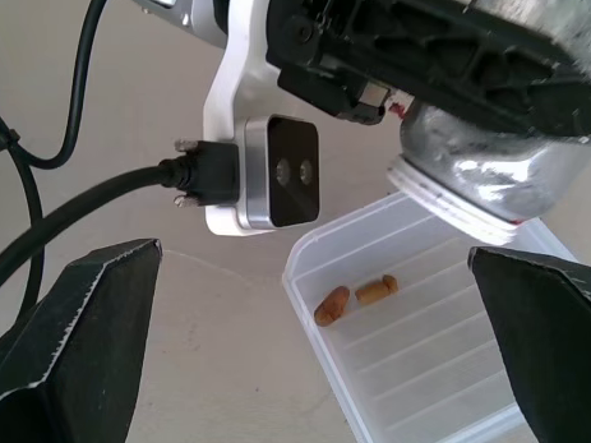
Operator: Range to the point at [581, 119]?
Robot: 113 millimeters
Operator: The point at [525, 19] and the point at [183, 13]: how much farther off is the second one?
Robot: 53 millimeters
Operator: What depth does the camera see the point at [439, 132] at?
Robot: 135 millimeters
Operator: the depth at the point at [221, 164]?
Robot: 151 millimeters
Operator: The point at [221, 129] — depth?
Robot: 159 millimeters
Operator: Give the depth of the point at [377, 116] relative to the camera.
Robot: 173 millimeters
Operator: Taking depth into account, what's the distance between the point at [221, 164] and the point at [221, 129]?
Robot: 14 millimeters
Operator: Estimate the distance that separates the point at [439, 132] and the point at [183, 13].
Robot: 99 millimeters
